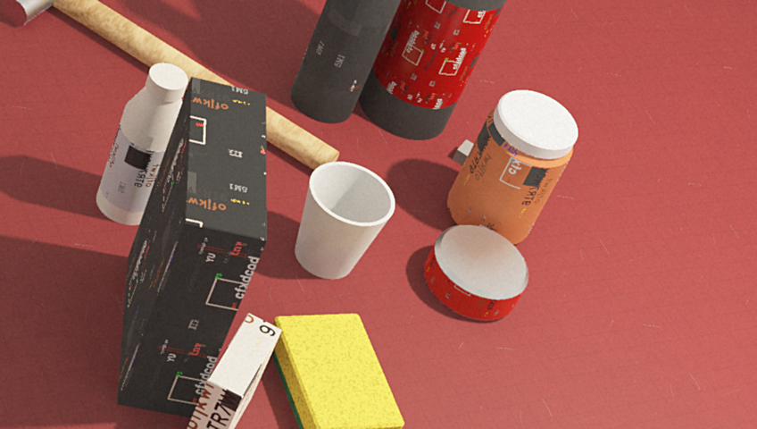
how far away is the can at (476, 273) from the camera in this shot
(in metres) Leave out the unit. 1.49
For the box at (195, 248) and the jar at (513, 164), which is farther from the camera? jar
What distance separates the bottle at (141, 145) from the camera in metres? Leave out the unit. 1.38
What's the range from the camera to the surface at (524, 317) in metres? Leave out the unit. 1.52
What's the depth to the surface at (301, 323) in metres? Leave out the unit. 1.39
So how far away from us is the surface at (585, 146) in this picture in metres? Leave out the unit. 1.73
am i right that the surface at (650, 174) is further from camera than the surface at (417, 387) Yep.
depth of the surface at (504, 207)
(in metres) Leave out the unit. 1.54
